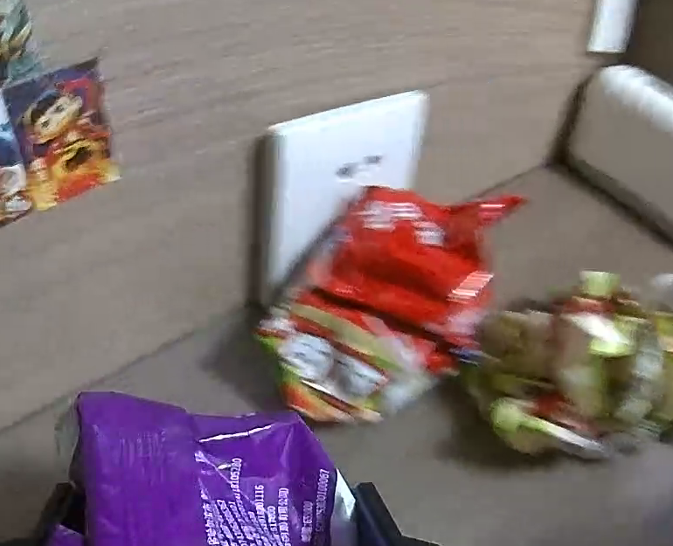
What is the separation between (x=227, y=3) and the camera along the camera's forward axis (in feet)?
0.48

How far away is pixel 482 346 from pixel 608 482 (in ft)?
0.27

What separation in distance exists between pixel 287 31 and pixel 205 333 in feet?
0.41

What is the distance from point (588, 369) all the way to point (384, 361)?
0.07 m

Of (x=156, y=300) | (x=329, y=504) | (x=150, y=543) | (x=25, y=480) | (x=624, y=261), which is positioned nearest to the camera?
(x=150, y=543)

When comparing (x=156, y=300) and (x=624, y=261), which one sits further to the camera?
(x=624, y=261)

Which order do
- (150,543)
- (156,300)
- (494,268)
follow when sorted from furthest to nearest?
(494,268)
(156,300)
(150,543)

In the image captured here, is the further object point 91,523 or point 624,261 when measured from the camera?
point 624,261

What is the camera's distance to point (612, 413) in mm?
173

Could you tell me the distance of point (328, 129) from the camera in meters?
0.20

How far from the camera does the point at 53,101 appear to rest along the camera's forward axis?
123 mm

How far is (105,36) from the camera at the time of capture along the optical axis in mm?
124

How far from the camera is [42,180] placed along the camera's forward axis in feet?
0.43

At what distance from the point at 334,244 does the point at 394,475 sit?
0.292 ft

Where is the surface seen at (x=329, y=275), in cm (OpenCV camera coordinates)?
(-0.3, 0.1, 19.9)

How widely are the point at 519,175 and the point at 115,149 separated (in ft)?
1.01

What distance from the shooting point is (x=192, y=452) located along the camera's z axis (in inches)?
3.82

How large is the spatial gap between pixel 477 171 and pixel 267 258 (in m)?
0.17

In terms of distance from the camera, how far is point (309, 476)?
0.360ft

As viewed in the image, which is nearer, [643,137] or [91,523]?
[91,523]

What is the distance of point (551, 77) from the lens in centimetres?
33.3

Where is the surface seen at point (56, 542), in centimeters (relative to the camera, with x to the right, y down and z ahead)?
(-4.7, 4.6, 7.4)

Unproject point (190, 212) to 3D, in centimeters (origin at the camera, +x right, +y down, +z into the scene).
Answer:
(-5.0, -2.2, 18.1)
